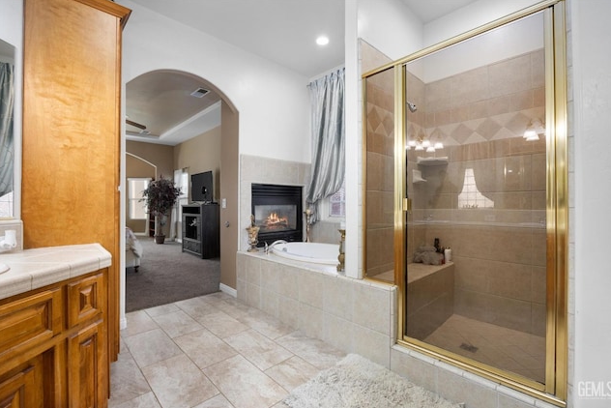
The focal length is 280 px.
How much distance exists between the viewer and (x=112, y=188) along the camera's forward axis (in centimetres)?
190

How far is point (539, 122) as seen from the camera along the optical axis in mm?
1597

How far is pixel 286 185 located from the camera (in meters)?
3.76

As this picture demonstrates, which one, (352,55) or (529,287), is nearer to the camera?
(529,287)

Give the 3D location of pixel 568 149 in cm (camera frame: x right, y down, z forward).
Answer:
(122, -25, 128)

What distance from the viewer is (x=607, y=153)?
1.10 metres

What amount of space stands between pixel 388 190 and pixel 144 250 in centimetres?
651

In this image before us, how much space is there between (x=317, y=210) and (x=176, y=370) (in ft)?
8.43

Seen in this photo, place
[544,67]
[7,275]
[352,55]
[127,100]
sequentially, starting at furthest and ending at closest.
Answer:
[127,100], [352,55], [544,67], [7,275]

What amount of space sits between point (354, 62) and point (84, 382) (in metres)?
2.52

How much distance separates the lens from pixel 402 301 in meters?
1.92

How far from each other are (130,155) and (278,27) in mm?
7098

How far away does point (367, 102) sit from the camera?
84.4 inches

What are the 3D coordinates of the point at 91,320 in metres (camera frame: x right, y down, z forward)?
(-1.02, 0.55, 1.33)

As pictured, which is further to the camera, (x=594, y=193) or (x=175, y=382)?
(x=175, y=382)

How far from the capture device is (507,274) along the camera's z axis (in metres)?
2.03

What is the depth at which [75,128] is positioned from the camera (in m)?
1.77

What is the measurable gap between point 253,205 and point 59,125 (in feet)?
6.63

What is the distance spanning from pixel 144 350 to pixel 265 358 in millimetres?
954

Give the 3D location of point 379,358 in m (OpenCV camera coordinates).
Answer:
(0.51, 1.07, 1.92)

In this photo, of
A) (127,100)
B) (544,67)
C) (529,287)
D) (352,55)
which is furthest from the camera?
(127,100)

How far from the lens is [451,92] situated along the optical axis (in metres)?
2.32

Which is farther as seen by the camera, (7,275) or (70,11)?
(70,11)
